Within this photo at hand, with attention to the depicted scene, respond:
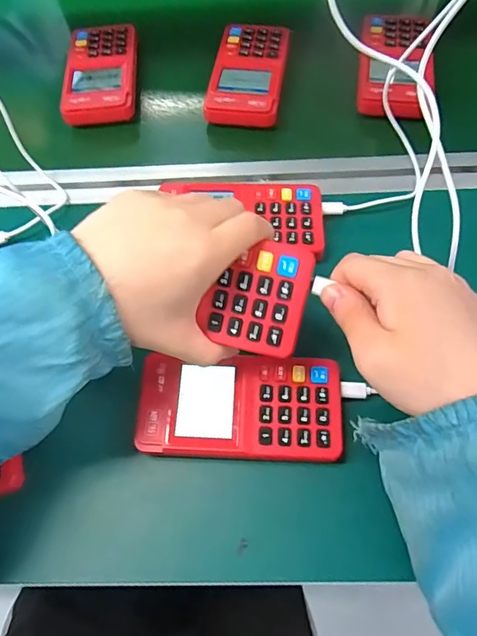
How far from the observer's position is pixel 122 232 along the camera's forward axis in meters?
0.25

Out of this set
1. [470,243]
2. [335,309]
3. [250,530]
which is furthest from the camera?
[470,243]

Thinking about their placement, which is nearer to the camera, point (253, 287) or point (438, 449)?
point (438, 449)

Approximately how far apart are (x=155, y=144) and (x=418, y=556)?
17.57 inches

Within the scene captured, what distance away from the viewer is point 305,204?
0.38 metres

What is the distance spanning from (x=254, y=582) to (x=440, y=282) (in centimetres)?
21.0

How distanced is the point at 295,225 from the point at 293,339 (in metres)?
0.13

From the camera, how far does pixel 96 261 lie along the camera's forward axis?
9.34 inches

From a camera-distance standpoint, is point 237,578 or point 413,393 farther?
point 237,578

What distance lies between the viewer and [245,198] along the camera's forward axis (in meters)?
0.38

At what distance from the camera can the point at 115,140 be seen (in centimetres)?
49.0

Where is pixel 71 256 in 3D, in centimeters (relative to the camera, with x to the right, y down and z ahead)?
(-8.5, -3.1, 23.4)

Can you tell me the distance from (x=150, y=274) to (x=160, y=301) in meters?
0.02

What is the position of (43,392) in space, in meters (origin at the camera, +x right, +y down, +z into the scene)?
(-0.099, 0.038, 0.233)

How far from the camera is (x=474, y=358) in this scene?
225 millimetres

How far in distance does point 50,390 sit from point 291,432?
15.0 cm

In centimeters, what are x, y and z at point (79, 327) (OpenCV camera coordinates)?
(-7.9, 0.4, 22.8)

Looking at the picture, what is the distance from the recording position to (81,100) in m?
0.45

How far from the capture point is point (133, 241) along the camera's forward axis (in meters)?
0.24

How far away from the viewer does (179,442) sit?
0.30 m

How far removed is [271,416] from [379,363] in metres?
0.10

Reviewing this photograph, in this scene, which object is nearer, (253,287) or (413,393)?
(413,393)

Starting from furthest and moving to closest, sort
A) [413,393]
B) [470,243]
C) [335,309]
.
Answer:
1. [470,243]
2. [335,309]
3. [413,393]
